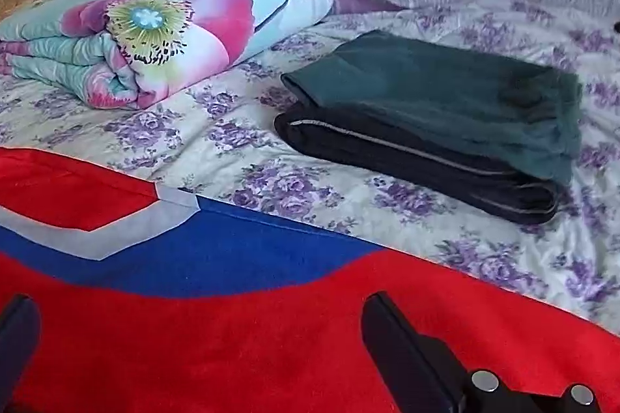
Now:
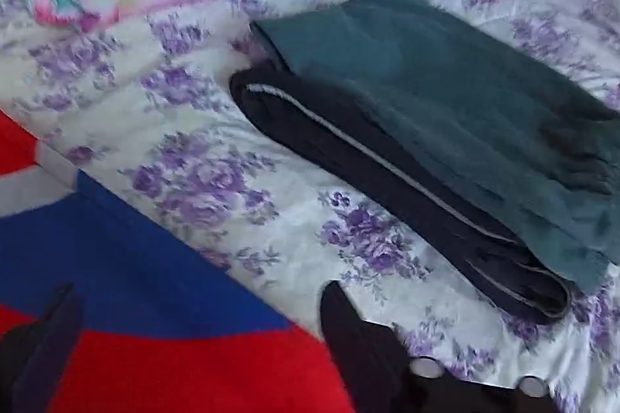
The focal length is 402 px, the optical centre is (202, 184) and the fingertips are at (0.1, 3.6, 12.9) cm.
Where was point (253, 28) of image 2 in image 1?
[283, 81]
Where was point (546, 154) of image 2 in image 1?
[506, 110]
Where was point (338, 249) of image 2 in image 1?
[391, 208]
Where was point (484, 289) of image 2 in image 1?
[494, 212]
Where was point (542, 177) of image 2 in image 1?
[507, 123]
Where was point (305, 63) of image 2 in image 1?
[326, 97]
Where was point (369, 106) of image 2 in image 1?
[379, 113]
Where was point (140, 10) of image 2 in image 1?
[184, 85]
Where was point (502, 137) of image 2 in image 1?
[473, 109]
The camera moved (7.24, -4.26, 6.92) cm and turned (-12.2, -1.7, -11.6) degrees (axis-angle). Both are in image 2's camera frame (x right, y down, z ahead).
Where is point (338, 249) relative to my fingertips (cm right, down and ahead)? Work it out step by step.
Same point in image 1: (391, 208)
Lens distortion: noticeable, but triangulation still works here
Corrected for the turn = (391, 208) rotated by (12.2, 1.7, 11.6) degrees = (406, 162)
Shift in y = 162 − 249 = -87 px
Pixels from centre = 162 − 184 = -22 px
Depth = (focal length × move down − pixels from centre × move ahead) / shift = (402 × (-4.26) − (-22) × 6.92) / (-87) = (-1712.52 − (-152.24)) / (-87) = -1560.28 / (-87) = 17.9 cm
Right of the camera ≈ 6.4 cm
Down from the camera ≈ 3.1 cm
From the fingertips = (right, down, depth) − fingertips = (6.4, 3.1, 17.9) − (0.1, 3.6, 12.9) = (6.3, -0.5, 5.0) cm
Between the fingers? no
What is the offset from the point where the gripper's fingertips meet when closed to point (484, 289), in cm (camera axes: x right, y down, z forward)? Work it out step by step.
Same point in image 1: (494, 212)
Lens distortion: noticeable, but triangulation still works here
Corrected for the turn = (494, 212) rotated by (12.2, 1.7, 11.6) degrees = (507, 187)
Shift in y = 187 − 289 = -102 px
Pixels from centre = 187 − 184 = 3 px
Depth = (focal length × move down − pixels from centre × move ahead) / shift = (402 × (-4.26) − 3 × 6.92) / (-102) = (-1712.52 − 20.76) / (-102) = -1733.28 / (-102) = 17.0 cm
Right of the camera ≈ 15.0 cm
Down from the camera ≈ 5.6 cm
From the fingertips = (right, down, depth) − fingertips = (15.0, 5.6, 17.0) − (0.1, 3.6, 12.9) = (14.9, 2.0, 4.1) cm
Between the fingers? no
